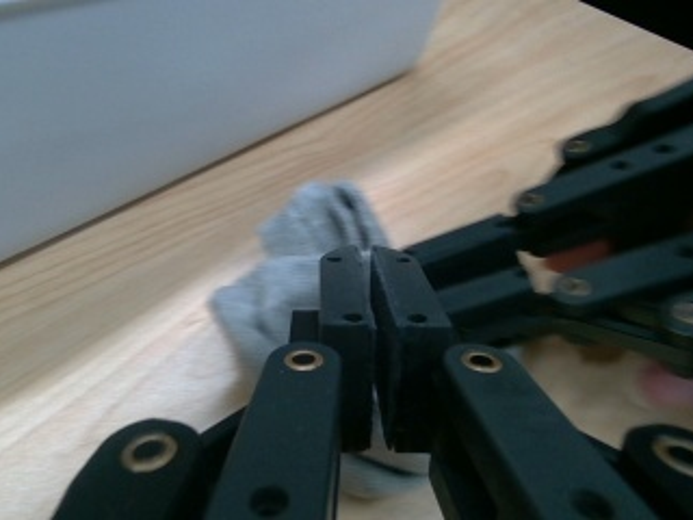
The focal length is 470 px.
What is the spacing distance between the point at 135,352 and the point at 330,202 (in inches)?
2.81

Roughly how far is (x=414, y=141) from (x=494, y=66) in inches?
4.55

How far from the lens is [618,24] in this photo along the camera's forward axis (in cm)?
40.0

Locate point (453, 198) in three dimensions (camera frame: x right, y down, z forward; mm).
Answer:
(46, -27, 208)

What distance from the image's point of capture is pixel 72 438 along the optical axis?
0.115 m

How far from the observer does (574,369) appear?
16.1 centimetres

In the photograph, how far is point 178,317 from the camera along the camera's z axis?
14.3cm

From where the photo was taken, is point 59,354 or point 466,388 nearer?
point 466,388

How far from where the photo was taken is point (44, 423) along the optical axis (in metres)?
0.116

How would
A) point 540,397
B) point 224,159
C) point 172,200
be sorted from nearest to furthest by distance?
point 540,397 → point 172,200 → point 224,159

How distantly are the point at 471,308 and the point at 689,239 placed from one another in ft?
0.161

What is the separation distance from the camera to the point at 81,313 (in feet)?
0.451

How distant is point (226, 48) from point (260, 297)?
8.8 cm

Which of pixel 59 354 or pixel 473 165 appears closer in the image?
pixel 59 354

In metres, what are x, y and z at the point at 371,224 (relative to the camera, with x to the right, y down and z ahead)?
(0.007, -0.010, 0.132)

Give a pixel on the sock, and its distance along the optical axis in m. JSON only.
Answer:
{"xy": [321, 228], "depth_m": 0.132}

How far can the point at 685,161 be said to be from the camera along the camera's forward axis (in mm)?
116

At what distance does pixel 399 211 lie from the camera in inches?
7.68
